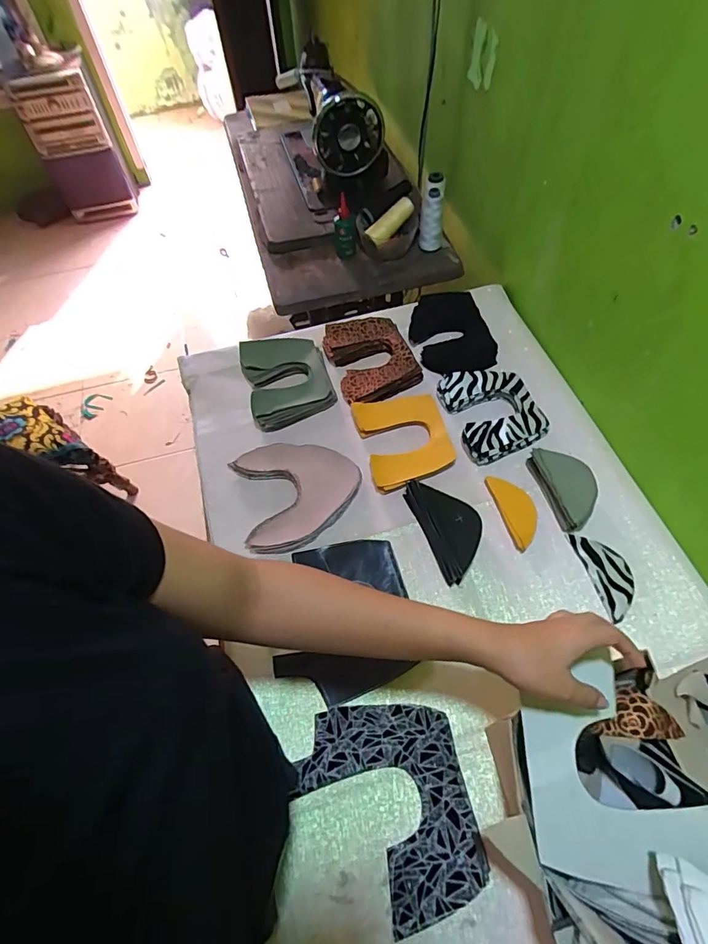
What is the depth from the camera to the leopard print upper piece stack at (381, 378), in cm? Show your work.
Edges: (354, 319), (388, 398)
Real span across the line of sight ≈ 14.5 cm
Span in the image = sqrt((388 - 354)^2 + (398 - 319)^2) = 86 px
Focal length ≈ 470 px
Depth = focal length * real span / span in the image = 470 * 14.5 / 86 = 79.2 cm
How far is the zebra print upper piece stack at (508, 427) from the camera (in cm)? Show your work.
Edges: (456, 372), (501, 459)
Real span across the line of sight ≈ 14.8 cm
Span in the image = sqrt((501 - 456)^2 + (459 - 372)^2) = 98 px
Depth = focal length * real span / span in the image = 470 * 14.8 / 98 = 71.0 cm
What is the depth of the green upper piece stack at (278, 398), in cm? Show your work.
Edges: (267, 338), (288, 426)
Real span across the line of sight ≈ 14.9 cm
Span in the image = sqrt((288 - 267)^2 + (426 - 338)^2) = 90 px
Depth = focal length * real span / span in the image = 470 * 14.9 / 90 = 77.8 cm
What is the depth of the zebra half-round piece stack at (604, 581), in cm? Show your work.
Edges: (573, 534), (620, 623)
Real span across the line of sight ≈ 12.7 cm
Span in the image = sqrt((620 - 573)^2 + (623 - 534)^2) = 101 px
Depth = focal length * real span / span in the image = 470 * 12.7 / 101 = 59.1 cm
